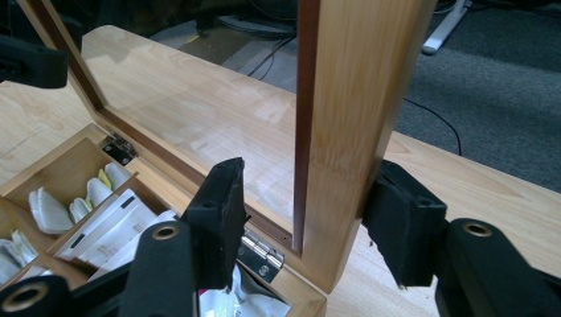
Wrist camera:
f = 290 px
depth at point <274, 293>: 157 millimeters
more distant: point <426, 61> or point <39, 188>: Point <426, 61>
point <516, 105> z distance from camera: 1140 millimeters
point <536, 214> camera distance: 228 millimeters
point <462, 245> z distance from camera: 60 millimeters
